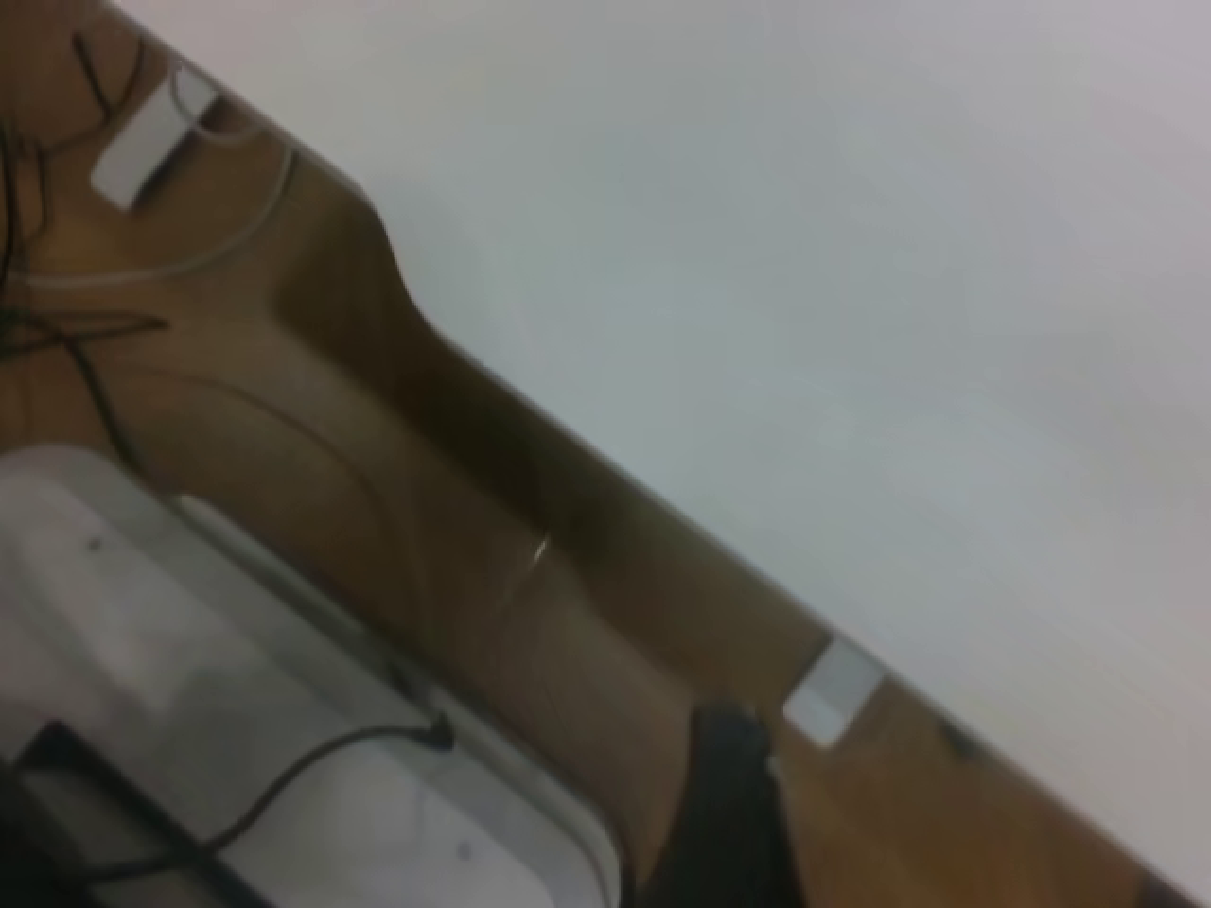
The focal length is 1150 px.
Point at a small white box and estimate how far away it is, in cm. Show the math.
Pixel: (142, 142)
Endpoints: (130, 119), (173, 154)
Size in the image = sqrt((173 - 130)^2 + (154 - 119)^2) = 55 px
True size ≈ 6.9 cm
Depth = focal length * true size / size in the image = 1150 * 6.9 / 55 = 144.3 cm
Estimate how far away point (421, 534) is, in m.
1.297
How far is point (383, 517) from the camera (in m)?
1.305
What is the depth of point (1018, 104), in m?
0.395
